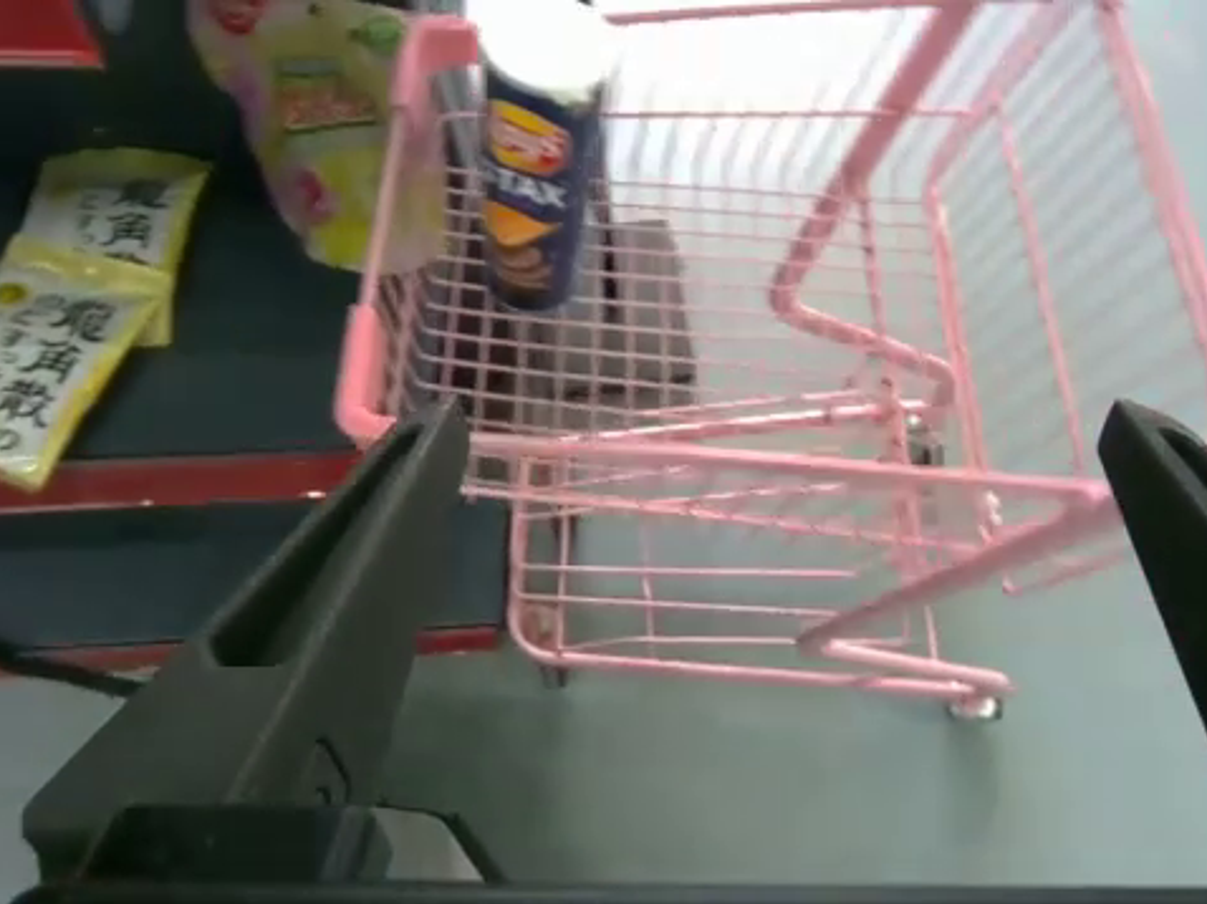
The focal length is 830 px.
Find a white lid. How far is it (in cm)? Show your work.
Location: (549, 39)
Endpoints: (483, 51), (617, 51)
Span in pixels = 617 - 483 = 134 px
Real span ~ 6.6 cm
Distance = focal length * real span / span in pixels = 830 * 6.6 / 134 = 40.9 cm
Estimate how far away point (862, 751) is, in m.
1.08
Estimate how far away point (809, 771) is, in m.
1.07
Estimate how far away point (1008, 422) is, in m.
1.28
